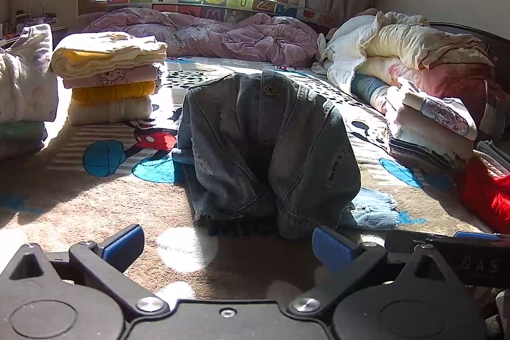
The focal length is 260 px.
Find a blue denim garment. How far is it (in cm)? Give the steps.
Pixel: (263, 147)
Endpoints: (257, 217), (284, 76)
Size in the image = √((284 − 257)² + (217 − 76)²) = 144 px
Physical size ≈ 18.8 cm
Depth = focal length × physical size ÷ size in the image = 260 × 18.8 ÷ 144 = 33.9 cm
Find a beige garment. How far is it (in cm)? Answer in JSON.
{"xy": [83, 54], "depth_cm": 42.4}
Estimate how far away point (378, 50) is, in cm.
93.5
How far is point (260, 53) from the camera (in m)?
1.502
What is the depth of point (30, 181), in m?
0.340
